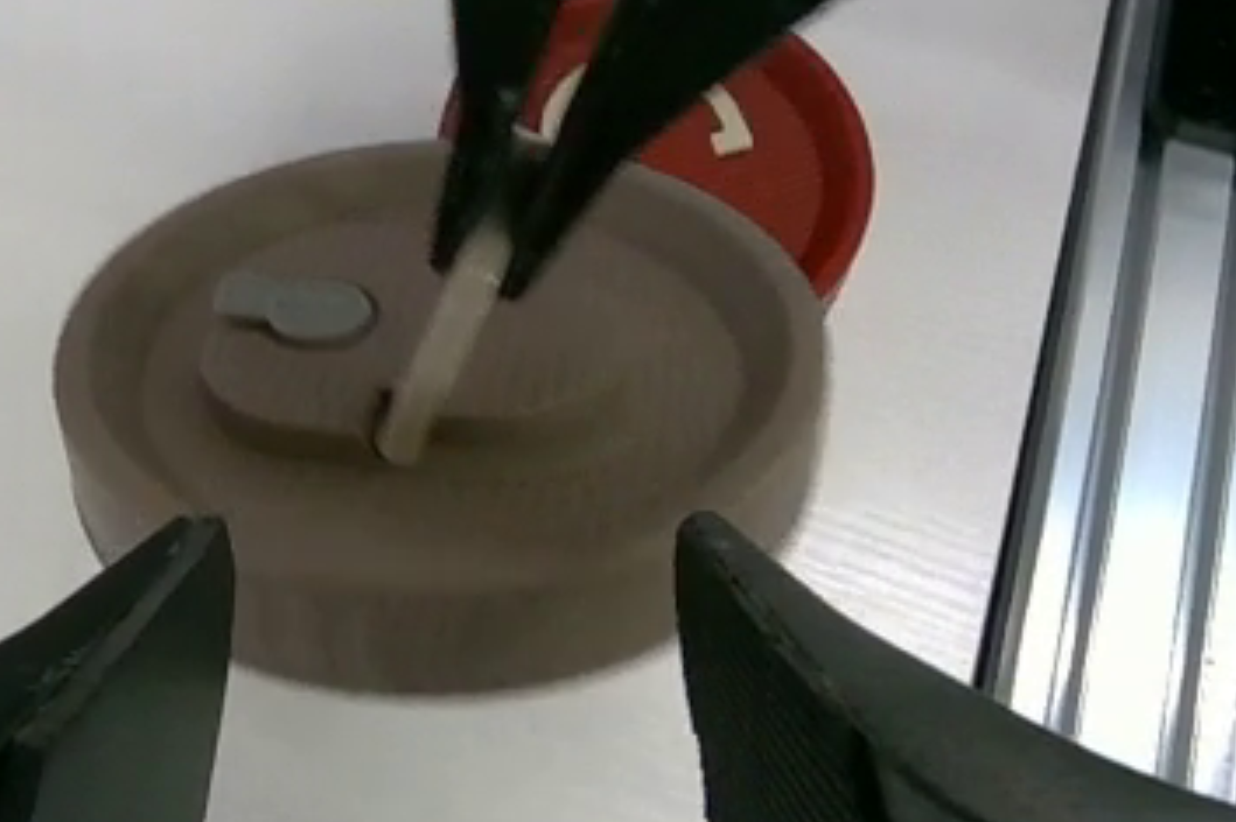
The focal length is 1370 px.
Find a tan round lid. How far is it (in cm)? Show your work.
Position in the image: (639, 397)
Opposite edges: (61, 417), (821, 417)
Size in the image = 821 - 61 = 760 px
True size ≈ 10.6 cm
Depth = focal length · true size / size in the image = 1370 · 10.6 / 760 = 19.1 cm
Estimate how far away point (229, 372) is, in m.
0.203
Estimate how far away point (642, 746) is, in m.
0.357
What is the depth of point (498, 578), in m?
0.163
